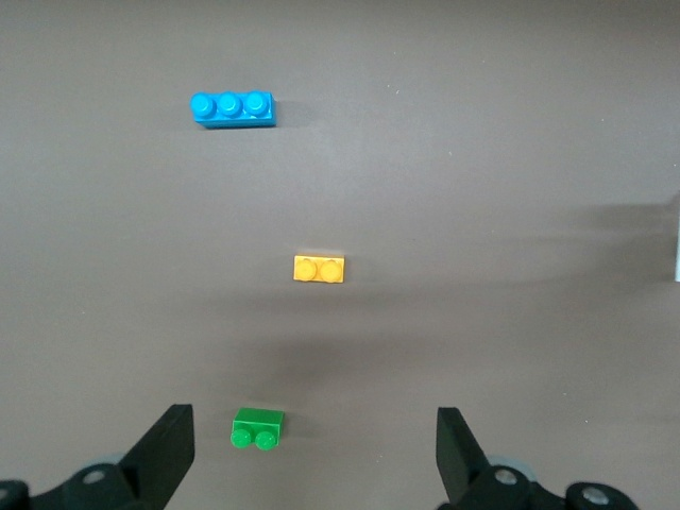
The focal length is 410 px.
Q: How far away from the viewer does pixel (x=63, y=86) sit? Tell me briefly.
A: The z-distance from the camera to pixel (x=63, y=86) is 0.52 m.
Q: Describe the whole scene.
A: Three toy bricks, one blue, one yellow and one green, lie spread out on a plain grey surface. Two black gripper fingers reach in from the bottom corners, and a sliver of something pale shows at the right edge.
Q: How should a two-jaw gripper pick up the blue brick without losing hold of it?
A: Grip it by opposite flat sides
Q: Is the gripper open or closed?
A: Open
